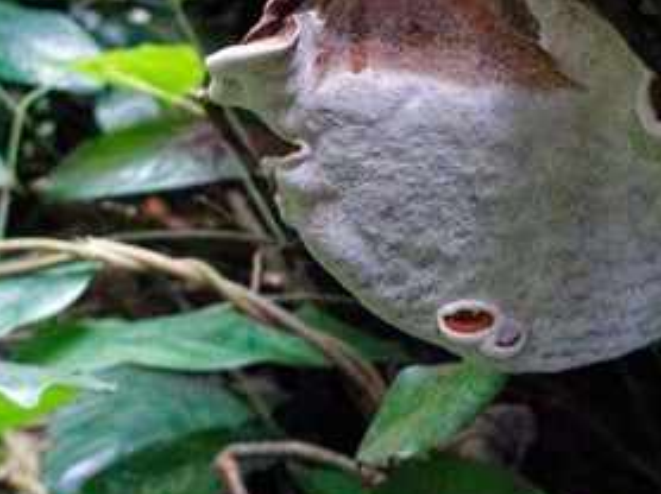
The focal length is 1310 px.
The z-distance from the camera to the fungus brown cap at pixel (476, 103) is 0.268 meters.
